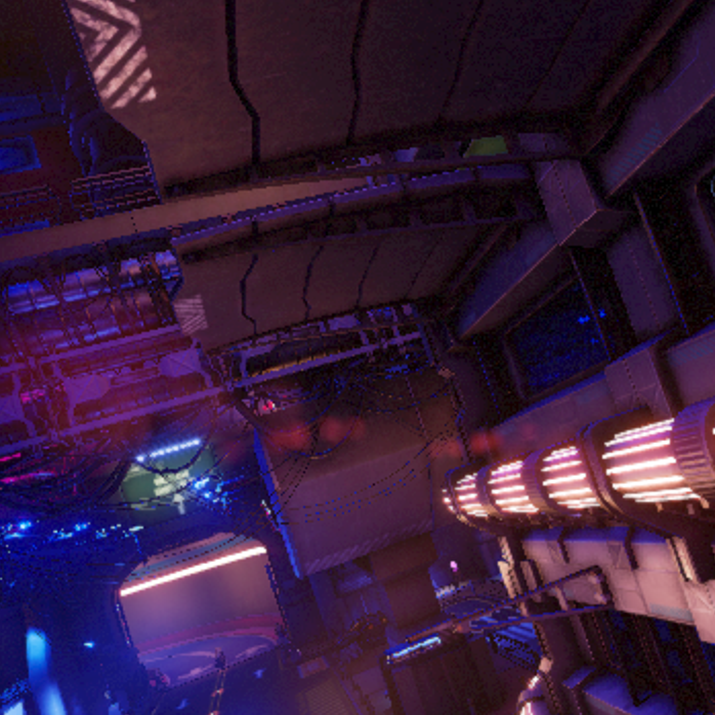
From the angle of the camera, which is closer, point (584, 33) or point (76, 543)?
point (584, 33)

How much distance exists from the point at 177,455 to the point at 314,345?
3535cm

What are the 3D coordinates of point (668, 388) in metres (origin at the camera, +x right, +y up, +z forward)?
(3.14, -0.34, 6.39)

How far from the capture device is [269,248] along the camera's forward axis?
7.27 m

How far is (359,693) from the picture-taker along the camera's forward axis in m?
30.4

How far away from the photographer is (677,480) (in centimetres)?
537

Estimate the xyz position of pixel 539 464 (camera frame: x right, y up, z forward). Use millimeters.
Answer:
(2272, -1353, 7869)

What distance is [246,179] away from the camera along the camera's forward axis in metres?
6.16

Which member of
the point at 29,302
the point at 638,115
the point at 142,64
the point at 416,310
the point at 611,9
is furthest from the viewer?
the point at 29,302

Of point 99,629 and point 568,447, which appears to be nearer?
point 568,447

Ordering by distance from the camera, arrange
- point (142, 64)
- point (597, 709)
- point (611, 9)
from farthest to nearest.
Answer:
point (597, 709) → point (611, 9) → point (142, 64)

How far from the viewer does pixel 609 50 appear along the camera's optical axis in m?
5.73

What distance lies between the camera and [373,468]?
23.9m

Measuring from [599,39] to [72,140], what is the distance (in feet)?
198

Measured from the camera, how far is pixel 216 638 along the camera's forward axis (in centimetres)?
7307

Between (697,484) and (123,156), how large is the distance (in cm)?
5675

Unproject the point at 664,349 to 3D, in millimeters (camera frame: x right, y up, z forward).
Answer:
(3126, 51, 6503)

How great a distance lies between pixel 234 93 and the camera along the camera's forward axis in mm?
4991

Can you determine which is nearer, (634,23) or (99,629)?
(634,23)

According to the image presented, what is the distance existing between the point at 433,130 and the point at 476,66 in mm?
830

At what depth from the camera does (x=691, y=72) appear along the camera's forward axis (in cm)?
544

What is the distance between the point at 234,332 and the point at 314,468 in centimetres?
1378

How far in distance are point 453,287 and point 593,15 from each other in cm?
542
